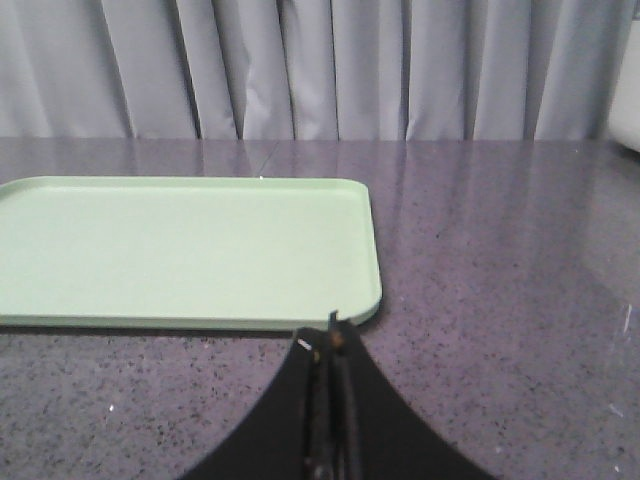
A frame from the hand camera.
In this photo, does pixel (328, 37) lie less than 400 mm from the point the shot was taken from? no
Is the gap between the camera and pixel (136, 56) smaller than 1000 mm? yes
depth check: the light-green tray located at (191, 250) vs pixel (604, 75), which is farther pixel (604, 75)
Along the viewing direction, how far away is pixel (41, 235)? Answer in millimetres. 419 mm
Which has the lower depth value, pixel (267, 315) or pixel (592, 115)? pixel (267, 315)
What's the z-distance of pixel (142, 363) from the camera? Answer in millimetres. 269 mm
